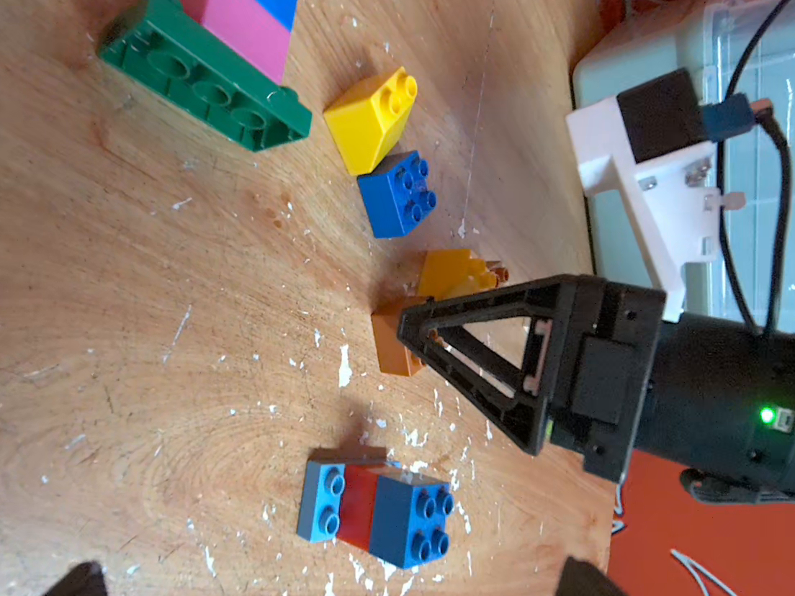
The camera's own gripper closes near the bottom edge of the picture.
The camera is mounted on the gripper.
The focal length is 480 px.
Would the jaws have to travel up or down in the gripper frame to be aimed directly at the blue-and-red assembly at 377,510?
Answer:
It's down.
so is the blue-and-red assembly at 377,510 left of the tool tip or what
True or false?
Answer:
False.
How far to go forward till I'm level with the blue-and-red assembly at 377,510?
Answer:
84 millimetres more.
